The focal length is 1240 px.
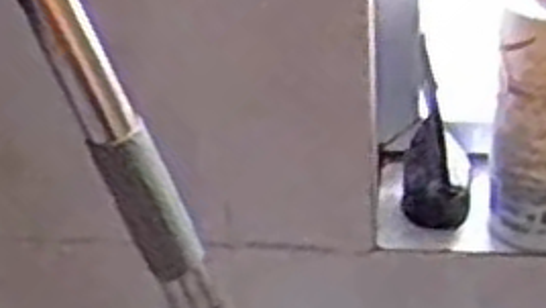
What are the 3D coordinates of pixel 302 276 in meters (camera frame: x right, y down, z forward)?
(0.020, 0.082, 0.831)

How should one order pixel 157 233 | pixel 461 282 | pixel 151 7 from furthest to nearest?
pixel 461 282, pixel 151 7, pixel 157 233

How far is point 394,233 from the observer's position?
0.815 m

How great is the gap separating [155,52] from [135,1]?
3.5 centimetres

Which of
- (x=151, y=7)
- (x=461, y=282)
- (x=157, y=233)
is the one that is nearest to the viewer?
(x=157, y=233)

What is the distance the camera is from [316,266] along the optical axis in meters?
0.821

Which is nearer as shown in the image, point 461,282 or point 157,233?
point 157,233

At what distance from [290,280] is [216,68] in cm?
16.4

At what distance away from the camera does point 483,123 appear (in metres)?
0.859

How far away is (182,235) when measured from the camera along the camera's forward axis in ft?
2.058

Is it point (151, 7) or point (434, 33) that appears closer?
point (151, 7)

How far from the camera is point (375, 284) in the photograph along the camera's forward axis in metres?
0.828

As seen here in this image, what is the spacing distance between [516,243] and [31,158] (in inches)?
11.96

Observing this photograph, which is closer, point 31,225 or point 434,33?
point 31,225

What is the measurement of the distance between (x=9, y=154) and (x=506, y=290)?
0.326 metres

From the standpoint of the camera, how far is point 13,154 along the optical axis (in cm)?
74.6

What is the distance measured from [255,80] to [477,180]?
0.601 feet

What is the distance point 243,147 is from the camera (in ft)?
2.557

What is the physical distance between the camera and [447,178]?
0.791 meters

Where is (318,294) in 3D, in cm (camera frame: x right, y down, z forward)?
(3.1, 9.5, 84.0)

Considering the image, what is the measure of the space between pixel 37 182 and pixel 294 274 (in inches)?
7.05

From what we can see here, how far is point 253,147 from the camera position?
78.1 centimetres

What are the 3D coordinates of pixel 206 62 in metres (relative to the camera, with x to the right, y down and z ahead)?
(-0.039, -0.055, 0.750)
